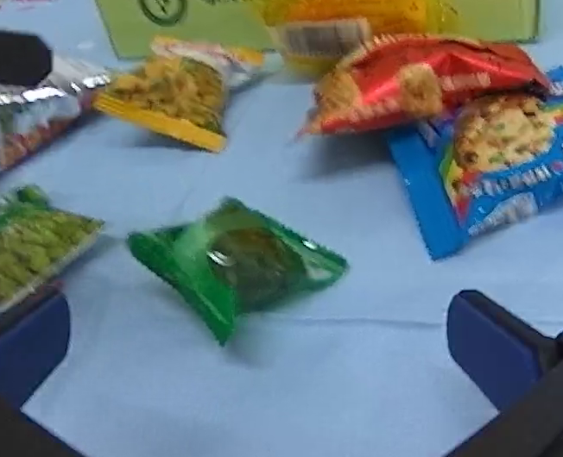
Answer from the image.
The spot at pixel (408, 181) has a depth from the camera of 25 centimetres.
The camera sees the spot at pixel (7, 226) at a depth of 25 centimetres.
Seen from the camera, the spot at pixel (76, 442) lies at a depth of 19 centimetres.
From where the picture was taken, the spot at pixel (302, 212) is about 26 centimetres away.
